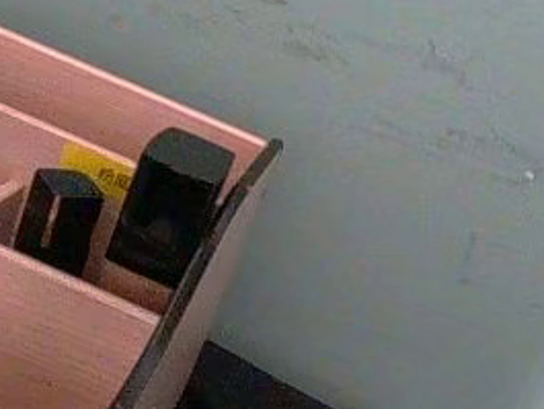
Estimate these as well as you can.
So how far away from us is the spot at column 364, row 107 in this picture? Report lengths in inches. The spot at column 364, row 107 sits about 16 in away.
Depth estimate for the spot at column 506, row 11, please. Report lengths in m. 0.37 m, roughly.
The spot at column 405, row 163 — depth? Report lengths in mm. The depth is 400 mm.
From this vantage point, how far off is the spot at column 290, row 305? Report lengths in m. Depth: 0.44 m.
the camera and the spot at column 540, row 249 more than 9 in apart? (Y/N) Y.
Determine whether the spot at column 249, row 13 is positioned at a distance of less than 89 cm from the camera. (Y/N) Y.
